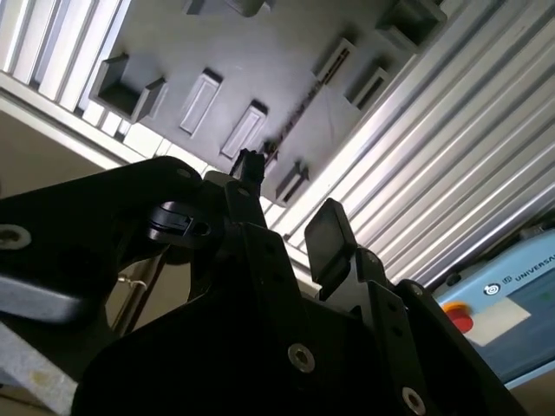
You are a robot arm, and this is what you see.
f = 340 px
The distance between the lens and the point at x=483, y=15 is 27.0 centimetres.
As far as I can tell, the point at x=199, y=288 is 9.8 centimetres from the camera.
The distance from the camera to the point at x=498, y=100 is 30.3 centimetres.
The depth at the point at x=404, y=129 is 31.9 centimetres.
